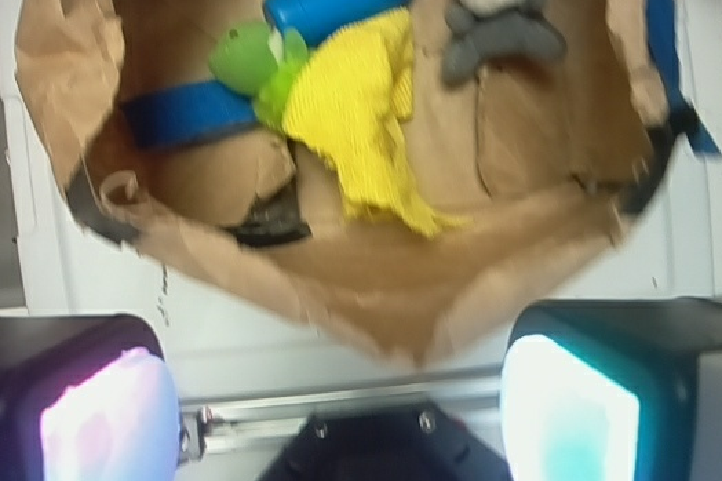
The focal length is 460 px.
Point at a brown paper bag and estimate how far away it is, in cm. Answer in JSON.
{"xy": [128, 4], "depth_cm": 25.5}
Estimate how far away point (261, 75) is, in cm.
21.0
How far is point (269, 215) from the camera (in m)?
0.247
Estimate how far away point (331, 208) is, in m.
0.254
